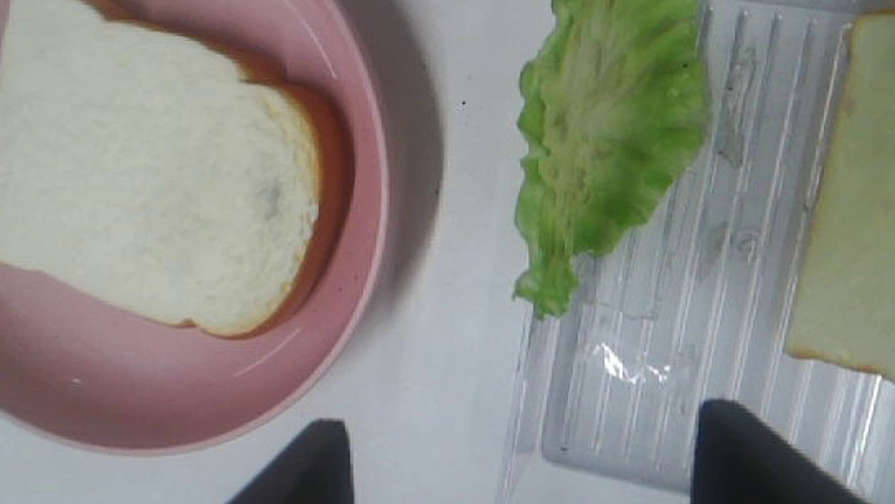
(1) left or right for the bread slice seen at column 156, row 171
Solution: Left.
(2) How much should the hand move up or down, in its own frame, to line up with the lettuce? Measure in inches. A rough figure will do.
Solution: Up: 1 inch.
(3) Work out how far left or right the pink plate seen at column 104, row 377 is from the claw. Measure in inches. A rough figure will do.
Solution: Left: 6 inches.
